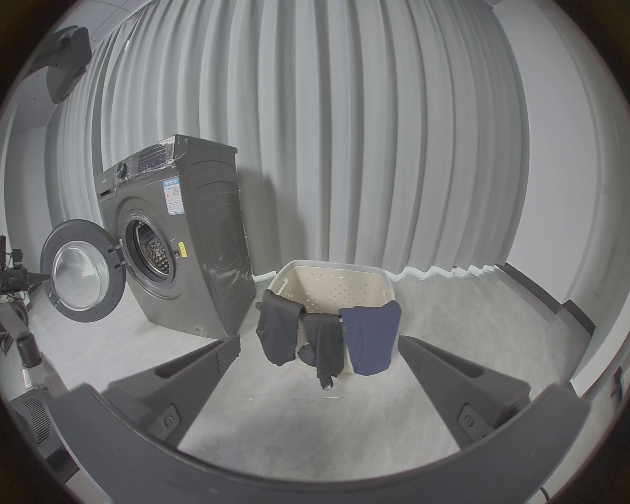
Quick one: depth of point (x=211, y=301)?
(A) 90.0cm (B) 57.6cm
B
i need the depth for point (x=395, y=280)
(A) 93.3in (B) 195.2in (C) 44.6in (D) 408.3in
C
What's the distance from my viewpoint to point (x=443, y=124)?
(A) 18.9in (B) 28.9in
B
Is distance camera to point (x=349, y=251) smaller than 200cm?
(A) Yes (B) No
A
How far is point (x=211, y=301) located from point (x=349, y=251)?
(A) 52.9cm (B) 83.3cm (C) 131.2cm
B
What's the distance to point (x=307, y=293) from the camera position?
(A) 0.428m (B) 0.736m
B
